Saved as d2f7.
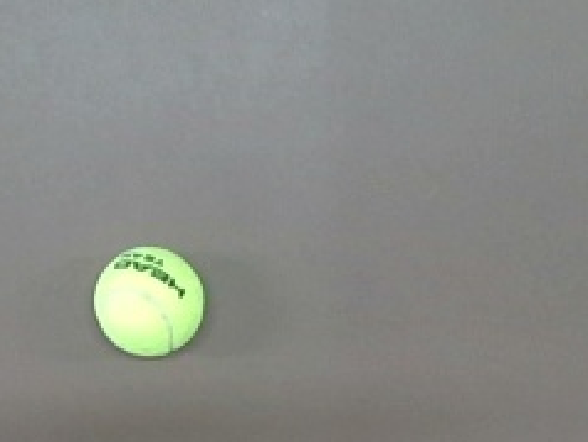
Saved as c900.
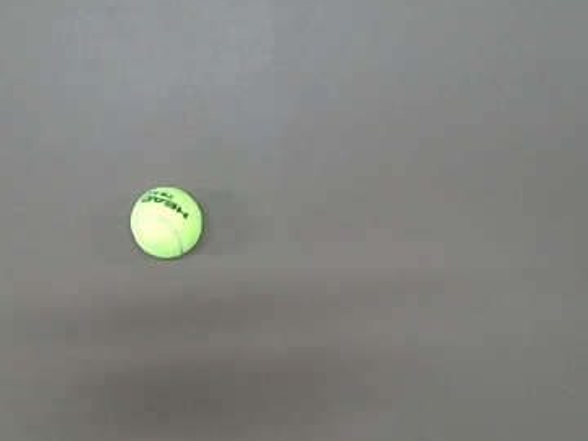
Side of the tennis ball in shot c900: left.
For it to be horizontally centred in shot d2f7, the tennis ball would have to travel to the right.
